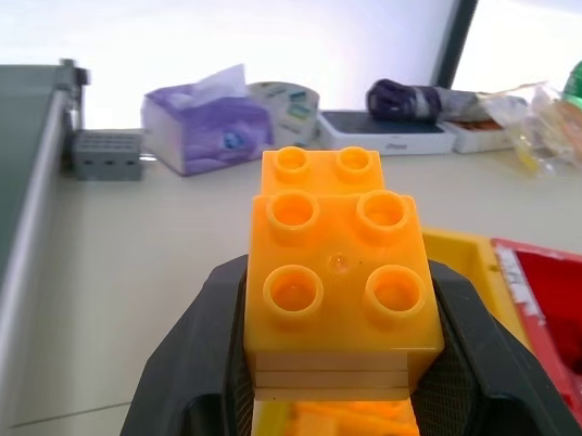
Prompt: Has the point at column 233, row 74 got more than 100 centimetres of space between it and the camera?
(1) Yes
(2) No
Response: 2

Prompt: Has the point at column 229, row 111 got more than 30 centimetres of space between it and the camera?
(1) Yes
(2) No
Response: 1

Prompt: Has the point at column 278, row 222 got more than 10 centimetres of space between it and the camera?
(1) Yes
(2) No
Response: 2

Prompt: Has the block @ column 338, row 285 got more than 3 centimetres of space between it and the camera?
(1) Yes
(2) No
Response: 1

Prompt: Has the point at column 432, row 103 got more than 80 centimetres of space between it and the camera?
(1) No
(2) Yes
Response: 1

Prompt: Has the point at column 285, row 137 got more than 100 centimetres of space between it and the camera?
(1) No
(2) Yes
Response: 1

